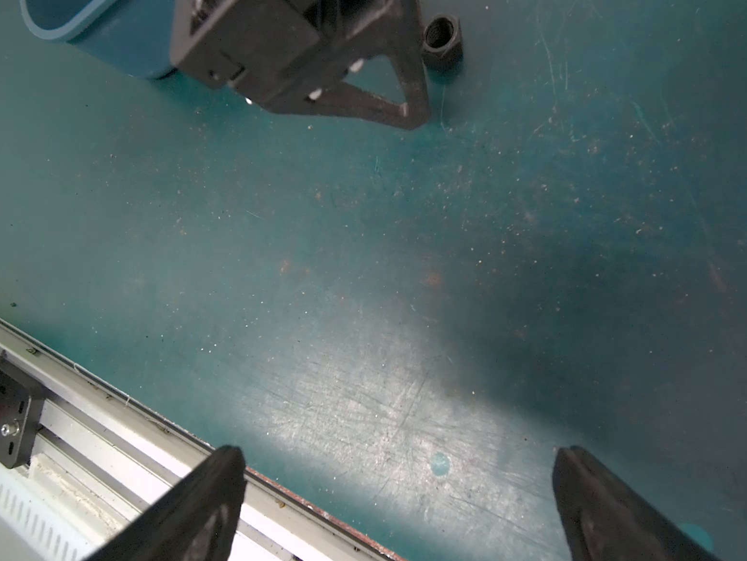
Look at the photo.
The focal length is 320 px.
Operator: Please find the distance between the black nut at (442, 43) and the gripper's fingertips. Measure in meters. A rough figure will do. Number only.
Robot: 0.21
